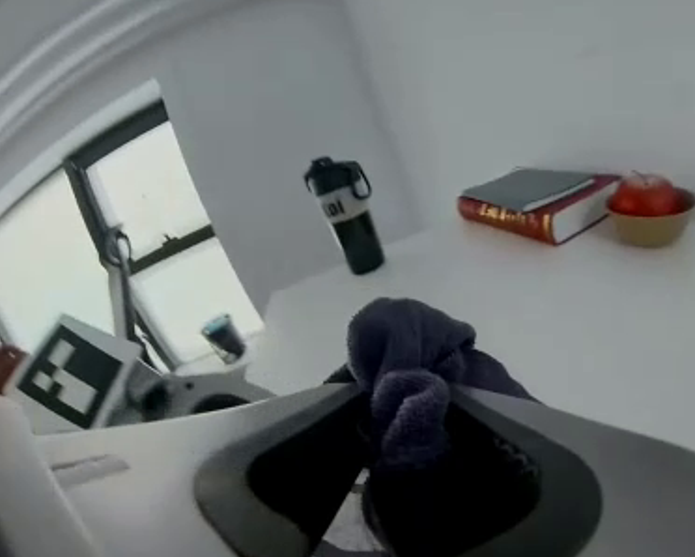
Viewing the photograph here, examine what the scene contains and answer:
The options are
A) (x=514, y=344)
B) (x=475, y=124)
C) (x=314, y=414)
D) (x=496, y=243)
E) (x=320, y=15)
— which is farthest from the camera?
(x=320, y=15)

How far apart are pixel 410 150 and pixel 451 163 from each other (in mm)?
353

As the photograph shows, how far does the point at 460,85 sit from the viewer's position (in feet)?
1.94

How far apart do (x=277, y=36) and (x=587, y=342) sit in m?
1.71

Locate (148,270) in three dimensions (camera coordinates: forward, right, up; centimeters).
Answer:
(182.2, -137.7, 3.3)

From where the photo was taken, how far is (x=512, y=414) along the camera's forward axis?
7.2 cm

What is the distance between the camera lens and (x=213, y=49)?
115.5 centimetres

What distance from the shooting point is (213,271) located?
1.87 m

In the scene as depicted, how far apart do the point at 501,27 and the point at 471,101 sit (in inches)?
8.65

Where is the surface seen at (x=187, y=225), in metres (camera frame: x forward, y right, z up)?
(1.736, -1.035, 0.320)

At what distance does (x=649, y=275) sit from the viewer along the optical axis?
186 mm

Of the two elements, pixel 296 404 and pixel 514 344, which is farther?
pixel 514 344

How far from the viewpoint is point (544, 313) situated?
234 mm

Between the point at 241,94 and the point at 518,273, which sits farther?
the point at 241,94

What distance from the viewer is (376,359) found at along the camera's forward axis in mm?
109

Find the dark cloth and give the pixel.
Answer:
(408,344)

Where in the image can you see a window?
(152, 184)

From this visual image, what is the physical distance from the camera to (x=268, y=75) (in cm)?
122.4

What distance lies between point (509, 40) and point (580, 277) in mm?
487
